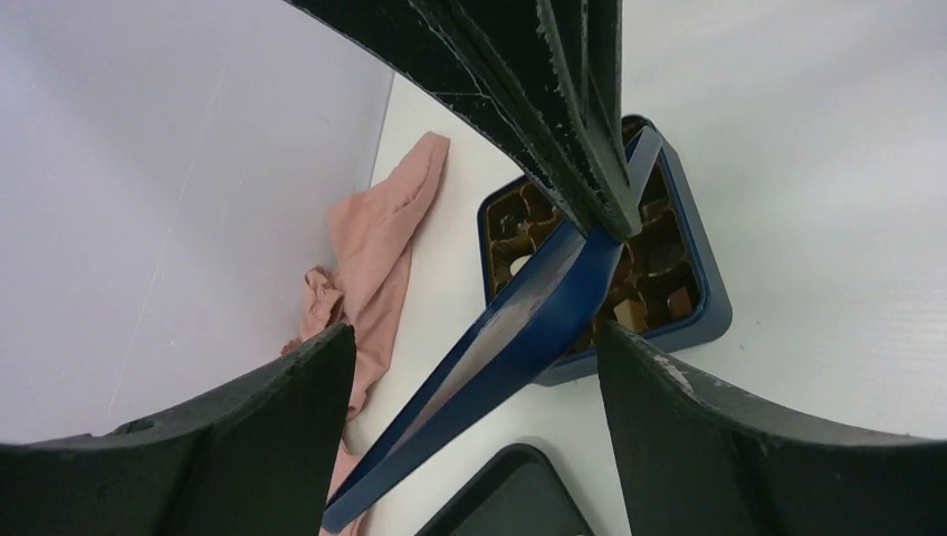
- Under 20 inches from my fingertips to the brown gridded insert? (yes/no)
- Yes.
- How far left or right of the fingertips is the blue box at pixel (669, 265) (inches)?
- 5.6 inches to the right.
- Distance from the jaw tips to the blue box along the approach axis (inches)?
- 5.8 inches.
